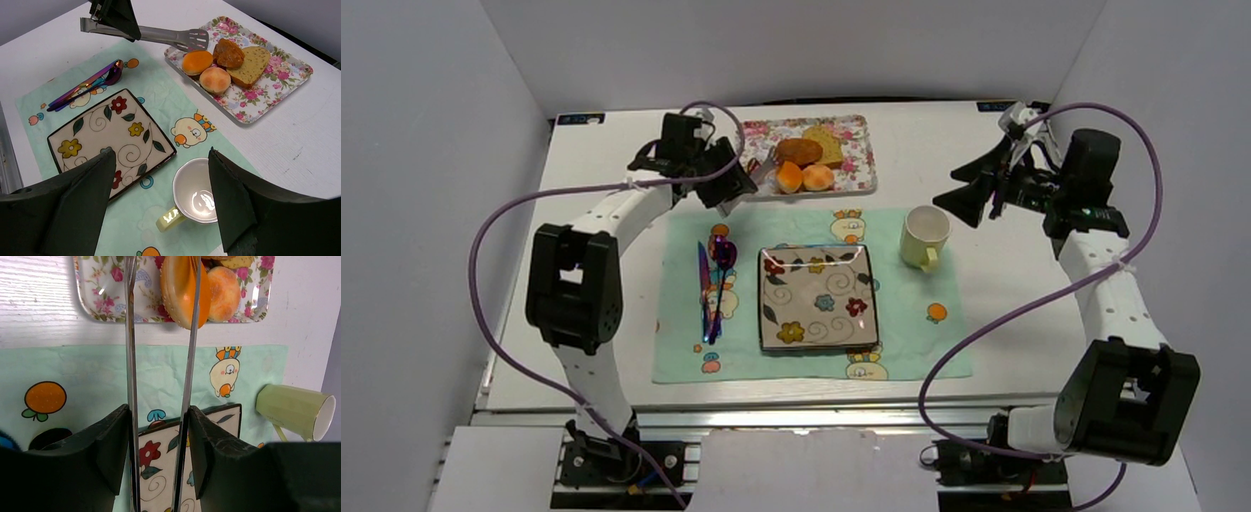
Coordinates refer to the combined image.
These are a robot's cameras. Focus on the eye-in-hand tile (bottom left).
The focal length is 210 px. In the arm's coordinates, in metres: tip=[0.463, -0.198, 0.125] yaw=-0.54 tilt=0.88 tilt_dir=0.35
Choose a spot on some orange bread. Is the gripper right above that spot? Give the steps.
Orange bread: pixel (178, 290)
Where the gripper would land: (106, 383)
Error right in the image ≈ 0.060 m
Error up in the image ≈ 0.093 m
Image right, in the arm's axes = (cos(yaw), sin(yaw)) = (cos(-0.54), sin(-0.54)) = (0.858, -0.514)
Image up, in the arm's axes = (-sin(yaw), cos(yaw)) = (0.514, 0.858)
Move = error right × image right + error up × image up = 0.060 × (0.858, -0.514) + 0.093 × (0.514, 0.858) = (0.099, 0.049) m
Goal = tip + move = (0.463, -0.198) + (0.099, 0.049) = (0.562, -0.149) m
Length of the move = √(0.099² + 0.049²) = 0.110 m
Lined up (within 0.02 m)? 0.110 ≥ 0.02, so no
